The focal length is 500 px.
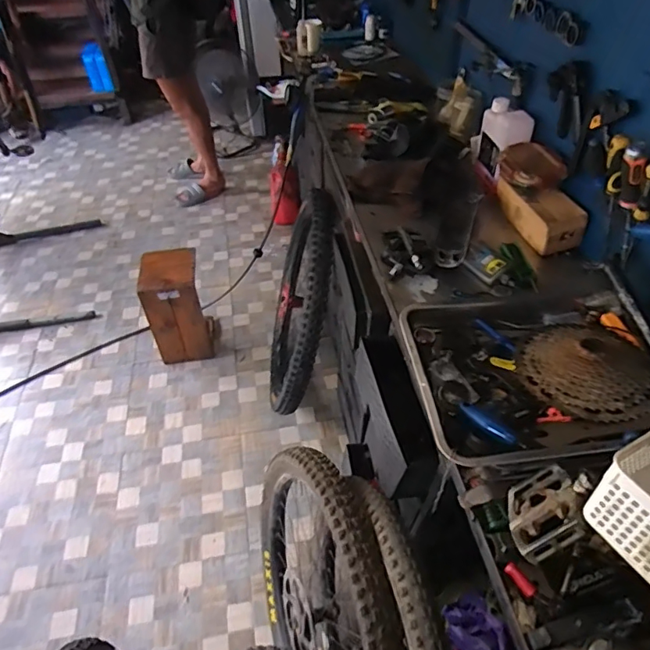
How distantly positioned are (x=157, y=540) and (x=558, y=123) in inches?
58.89

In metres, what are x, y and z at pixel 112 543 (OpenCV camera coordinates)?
(-0.626, 0.642, 1.460)

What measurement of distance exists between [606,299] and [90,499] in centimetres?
151.2

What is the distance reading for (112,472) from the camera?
5.295 ft

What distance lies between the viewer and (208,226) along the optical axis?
8.099ft

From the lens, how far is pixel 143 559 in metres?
1.439

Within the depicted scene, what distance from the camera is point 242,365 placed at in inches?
75.40

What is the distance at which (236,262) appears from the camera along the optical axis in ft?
7.639

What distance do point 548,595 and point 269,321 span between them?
166.0 centimetres

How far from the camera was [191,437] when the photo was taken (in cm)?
171.0

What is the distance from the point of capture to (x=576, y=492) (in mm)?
554

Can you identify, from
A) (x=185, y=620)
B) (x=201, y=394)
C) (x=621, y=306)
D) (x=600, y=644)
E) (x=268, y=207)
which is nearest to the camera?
(x=600, y=644)

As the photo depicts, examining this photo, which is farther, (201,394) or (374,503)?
(201,394)

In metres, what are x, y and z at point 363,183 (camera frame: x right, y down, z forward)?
(0.092, -0.334, 1.176)

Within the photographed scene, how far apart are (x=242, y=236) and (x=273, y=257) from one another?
0.618 ft

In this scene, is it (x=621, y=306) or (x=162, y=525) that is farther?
(x=162, y=525)

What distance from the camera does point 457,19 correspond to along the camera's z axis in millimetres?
1345

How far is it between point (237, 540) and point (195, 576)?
0.145 m

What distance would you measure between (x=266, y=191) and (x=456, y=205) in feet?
5.852

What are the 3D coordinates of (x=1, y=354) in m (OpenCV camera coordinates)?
(-1.252, 0.114, 1.924)

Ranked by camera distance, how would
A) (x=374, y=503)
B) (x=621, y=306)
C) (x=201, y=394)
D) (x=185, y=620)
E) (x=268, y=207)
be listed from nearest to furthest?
(x=621, y=306)
(x=374, y=503)
(x=185, y=620)
(x=201, y=394)
(x=268, y=207)

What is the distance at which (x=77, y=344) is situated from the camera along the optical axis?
79.01 inches

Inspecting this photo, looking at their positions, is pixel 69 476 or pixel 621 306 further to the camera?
pixel 69 476
